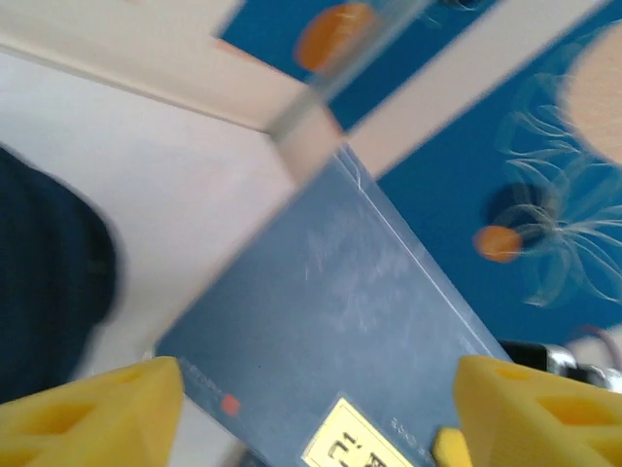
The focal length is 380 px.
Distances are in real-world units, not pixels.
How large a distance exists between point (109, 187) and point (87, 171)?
0.091ft

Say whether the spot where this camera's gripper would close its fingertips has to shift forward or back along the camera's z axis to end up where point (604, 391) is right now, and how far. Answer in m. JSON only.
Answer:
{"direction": "back", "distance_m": 0.023}

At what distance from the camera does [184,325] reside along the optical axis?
0.140 m

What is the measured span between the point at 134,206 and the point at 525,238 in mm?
586

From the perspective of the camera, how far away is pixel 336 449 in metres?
0.164

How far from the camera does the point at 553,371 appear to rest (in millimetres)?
240

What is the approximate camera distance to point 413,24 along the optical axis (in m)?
0.724

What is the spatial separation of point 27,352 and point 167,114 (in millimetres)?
466

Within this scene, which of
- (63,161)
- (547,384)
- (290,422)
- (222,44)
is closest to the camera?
(547,384)

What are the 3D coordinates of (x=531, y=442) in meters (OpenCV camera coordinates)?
(0.036, 0.035, 0.063)

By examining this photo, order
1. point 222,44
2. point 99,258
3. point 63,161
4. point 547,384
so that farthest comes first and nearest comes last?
point 222,44 → point 63,161 → point 99,258 → point 547,384

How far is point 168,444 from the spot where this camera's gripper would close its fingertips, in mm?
38

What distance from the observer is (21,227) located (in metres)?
0.272

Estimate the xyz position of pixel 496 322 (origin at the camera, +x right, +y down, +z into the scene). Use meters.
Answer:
(0.312, 0.151, 0.643)

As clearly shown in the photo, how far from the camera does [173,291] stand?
16.92 inches

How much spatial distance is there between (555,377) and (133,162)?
520mm

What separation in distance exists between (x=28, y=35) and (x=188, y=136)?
0.229 metres

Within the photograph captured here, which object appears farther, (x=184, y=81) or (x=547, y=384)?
(x=184, y=81)

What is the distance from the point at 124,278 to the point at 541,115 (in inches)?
25.45

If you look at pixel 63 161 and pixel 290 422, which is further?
pixel 63 161

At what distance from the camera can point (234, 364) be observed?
5.79 inches

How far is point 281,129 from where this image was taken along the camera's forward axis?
872 millimetres

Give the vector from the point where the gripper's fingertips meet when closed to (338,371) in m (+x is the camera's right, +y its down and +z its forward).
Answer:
(0.010, 0.026, 0.075)

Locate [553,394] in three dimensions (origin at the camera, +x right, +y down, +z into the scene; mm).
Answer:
(45, 30, 70)

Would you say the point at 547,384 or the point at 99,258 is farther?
the point at 99,258

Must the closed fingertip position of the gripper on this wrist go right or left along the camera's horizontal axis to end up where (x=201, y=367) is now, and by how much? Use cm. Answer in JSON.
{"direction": "left", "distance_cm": 4.2}

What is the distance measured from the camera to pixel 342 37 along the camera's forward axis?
0.740m
